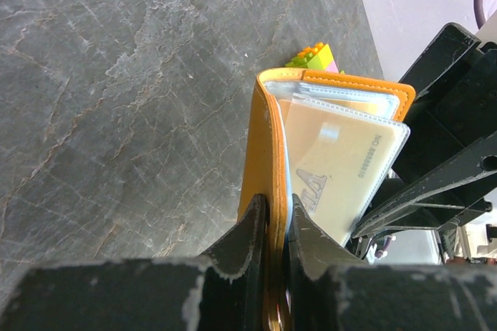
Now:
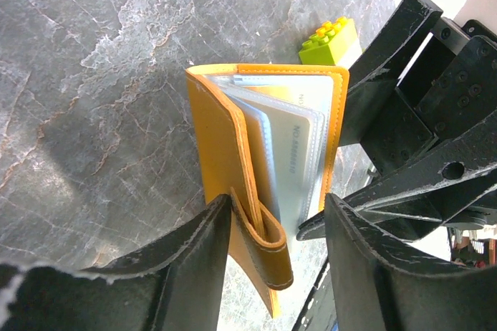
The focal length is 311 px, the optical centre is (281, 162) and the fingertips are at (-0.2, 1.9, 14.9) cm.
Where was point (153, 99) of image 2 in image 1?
[160, 104]
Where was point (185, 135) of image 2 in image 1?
[185, 134]
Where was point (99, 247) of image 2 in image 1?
[115, 219]
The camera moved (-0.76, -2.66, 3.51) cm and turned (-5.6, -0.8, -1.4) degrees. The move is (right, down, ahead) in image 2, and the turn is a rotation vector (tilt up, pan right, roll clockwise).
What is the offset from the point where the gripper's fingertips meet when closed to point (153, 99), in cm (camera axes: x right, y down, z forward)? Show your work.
Match in image 1: (160, 104)
Lens distortion: small
With the camera's turn undone = (160, 104) rotated by (5.6, 0.8, 1.4) degrees = (164, 69)
Disparity in y = 69 - 99 = -30 px
Pixels from centre = 69 - 162 = -93 px
Depth = (focal length * move down - pixels from centre * move ahead) / disparity = (311 * (-2.66) - (-93) * 3.51) / (-30) = (-827.26 - (-326.43)) / (-30) = -500.83 / (-30) = 16.7 cm
Right of the camera = (x - centre x) * depth / focal length = (153 - 281) * 16.7 / 311 = -6.9 cm
Down from the camera = (y - centre y) * depth / focal length = (99 - 162) * 16.7 / 311 = -3.4 cm
From the fingertips = (right, down, depth) - fingertips = (-6.9, -3.4, 16.7) - (-0.2, 1.9, 14.9) = (-6.7, -5.3, 1.8) cm
Is that point where the fingertips would close? no
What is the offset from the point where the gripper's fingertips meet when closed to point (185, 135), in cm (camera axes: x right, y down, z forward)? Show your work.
Match in image 1: (185, 134)
Lens distortion: small
With the camera's turn undone = (185, 134) rotated by (5.6, 0.8, 1.4) degrees = (190, 101)
Disparity in y = 101 - 135 = -34 px
Pixels from centre = 101 - 162 = -61 px
Depth = (focal length * move down - pixels from centre * move ahead) / disparity = (311 * (-2.66) - (-61) * 3.51) / (-34) = (-827.26 - (-214.11)) / (-34) = -613.15 / (-34) = 18.0 cm
Right of the camera = (x - centre x) * depth / focal length = (185 - 281) * 18.0 / 311 = -5.6 cm
Down from the camera = (y - centre y) * depth / focal length = (135 - 162) * 18.0 / 311 = -1.6 cm
From the fingertips = (right, down, depth) - fingertips = (-5.6, -1.6, 18.0) - (-0.2, 1.9, 14.9) = (-5.4, -3.5, 3.1) cm
Is that point where the fingertips would close? no
